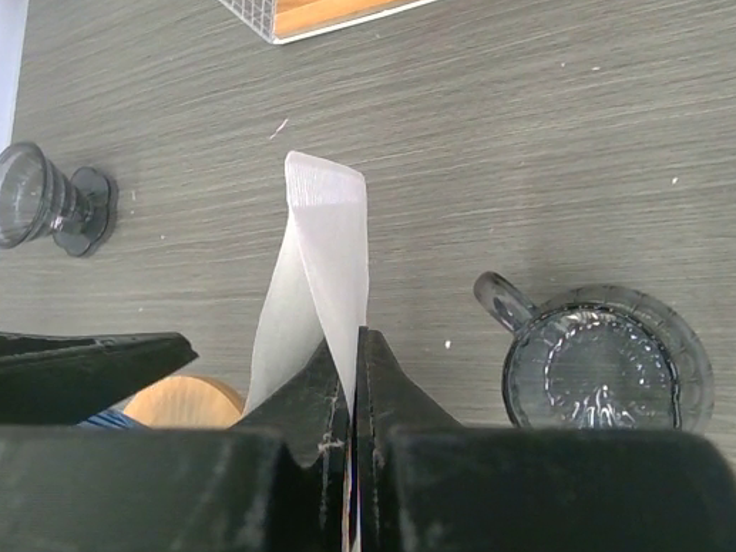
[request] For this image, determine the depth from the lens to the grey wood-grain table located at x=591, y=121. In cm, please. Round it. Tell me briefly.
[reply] 36 centimeters, roughly.
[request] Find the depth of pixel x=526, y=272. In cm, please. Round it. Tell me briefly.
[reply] It's roughly 36 centimeters from the lens.
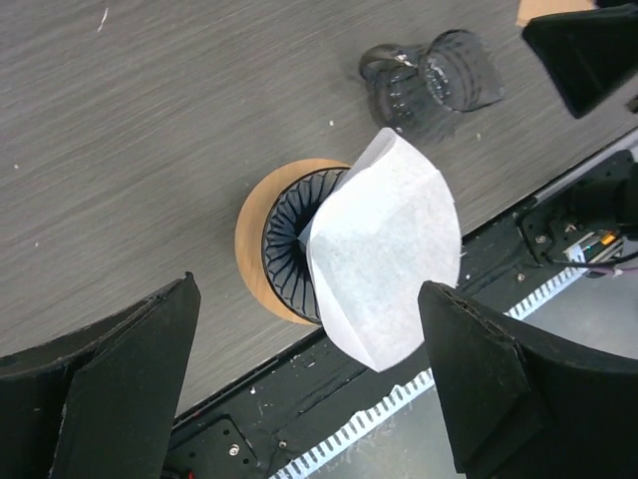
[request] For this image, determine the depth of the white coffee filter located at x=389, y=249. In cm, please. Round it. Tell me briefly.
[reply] 21 centimeters, roughly.
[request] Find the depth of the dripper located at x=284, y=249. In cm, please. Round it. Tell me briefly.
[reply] It's roughly 23 centimeters from the lens.
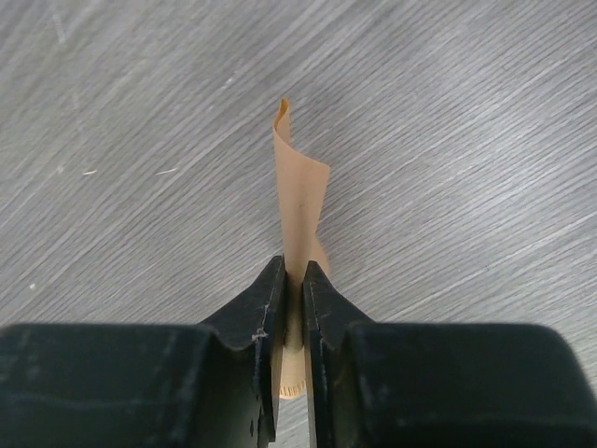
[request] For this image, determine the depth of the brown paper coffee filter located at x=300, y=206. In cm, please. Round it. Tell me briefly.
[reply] 11 centimeters, roughly.
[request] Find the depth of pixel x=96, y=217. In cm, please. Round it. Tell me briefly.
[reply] It's roughly 22 centimeters from the lens.
